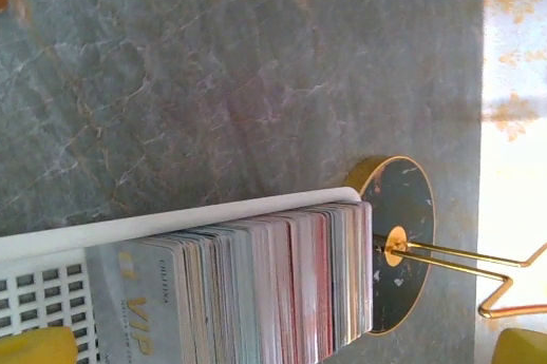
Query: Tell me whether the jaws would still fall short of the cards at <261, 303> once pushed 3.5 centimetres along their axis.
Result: yes
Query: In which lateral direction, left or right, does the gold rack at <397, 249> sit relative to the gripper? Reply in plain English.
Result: To bring the tool in line with the gold rack at <397, 249>, nudge it right.
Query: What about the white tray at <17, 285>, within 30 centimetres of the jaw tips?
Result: yes
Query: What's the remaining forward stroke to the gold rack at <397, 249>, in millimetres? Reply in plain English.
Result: Along where the gripper points, the separation between its tips and the gold rack at <397, 249> is 222 millimetres.
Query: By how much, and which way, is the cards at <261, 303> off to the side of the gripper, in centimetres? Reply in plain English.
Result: For the fingers to line up with the cards at <261, 303>, the hand should shift 1.1 centimetres left.
